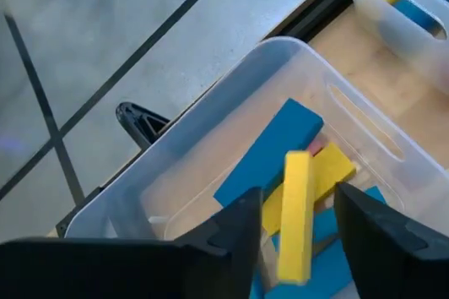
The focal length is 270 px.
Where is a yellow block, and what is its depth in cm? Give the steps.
Position in the image: (298, 192)
Edge pixels: (293, 283), (300, 151)
Span in the image = √((300 − 293)² + (283 − 151)²) = 132 px
Physical span ≈ 7.2 cm
Depth = focal length × physical span / span in the image = 270 × 7.2 / 132 = 14.7 cm
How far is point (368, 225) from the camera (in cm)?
7.6
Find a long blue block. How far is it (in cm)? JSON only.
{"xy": [290, 131], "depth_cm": 18.9}
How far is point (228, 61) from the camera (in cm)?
131.5
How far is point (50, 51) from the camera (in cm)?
188.0
